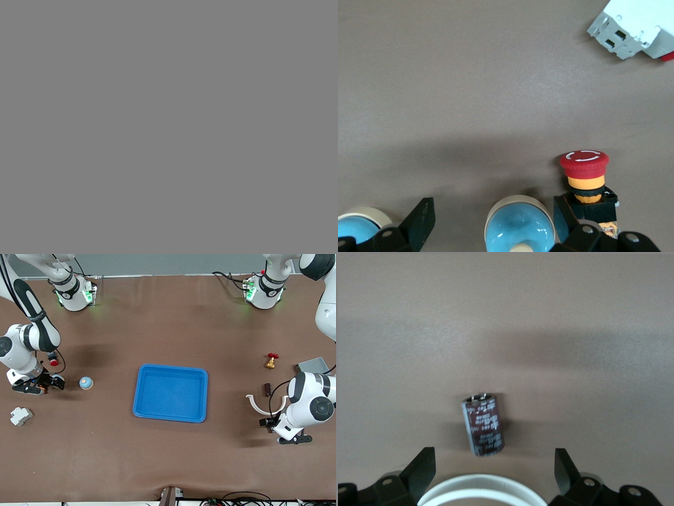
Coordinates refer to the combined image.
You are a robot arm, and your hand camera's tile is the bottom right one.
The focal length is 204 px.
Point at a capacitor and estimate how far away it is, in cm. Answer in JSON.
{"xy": [483, 425], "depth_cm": 16.2}
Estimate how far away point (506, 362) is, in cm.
17.8
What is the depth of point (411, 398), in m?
0.186
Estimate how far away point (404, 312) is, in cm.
17.2
